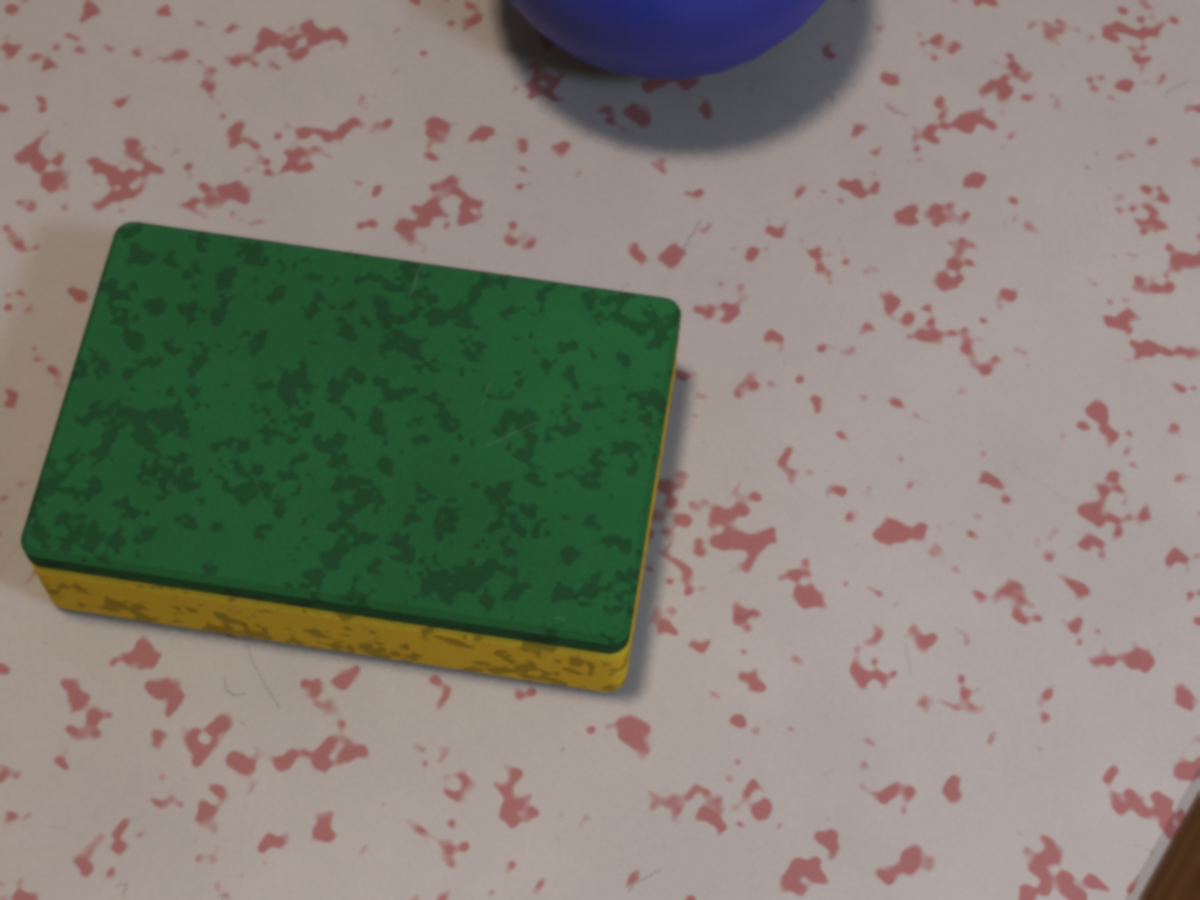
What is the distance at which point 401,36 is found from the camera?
41.2 centimetres

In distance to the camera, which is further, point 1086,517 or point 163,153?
point 163,153

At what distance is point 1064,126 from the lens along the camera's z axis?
405 millimetres

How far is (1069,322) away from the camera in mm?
386

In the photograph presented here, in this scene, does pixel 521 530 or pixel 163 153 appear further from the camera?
pixel 163 153

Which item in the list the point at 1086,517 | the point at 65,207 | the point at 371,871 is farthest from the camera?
the point at 65,207

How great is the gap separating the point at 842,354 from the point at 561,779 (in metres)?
0.094

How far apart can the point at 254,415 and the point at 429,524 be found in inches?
1.38

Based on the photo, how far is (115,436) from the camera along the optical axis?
345mm

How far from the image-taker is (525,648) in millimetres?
339

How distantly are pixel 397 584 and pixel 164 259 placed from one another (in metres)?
0.073

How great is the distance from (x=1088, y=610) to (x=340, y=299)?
13.7 centimetres

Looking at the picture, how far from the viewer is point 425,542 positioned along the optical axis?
1.108ft

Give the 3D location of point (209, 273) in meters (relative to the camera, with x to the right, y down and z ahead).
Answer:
(-0.066, -0.030, 0.359)

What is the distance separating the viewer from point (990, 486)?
0.371 meters

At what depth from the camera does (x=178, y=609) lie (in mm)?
347

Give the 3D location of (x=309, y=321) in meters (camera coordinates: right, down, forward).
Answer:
(-0.048, -0.021, 0.356)

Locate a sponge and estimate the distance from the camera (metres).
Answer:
(359,455), 0.344 metres
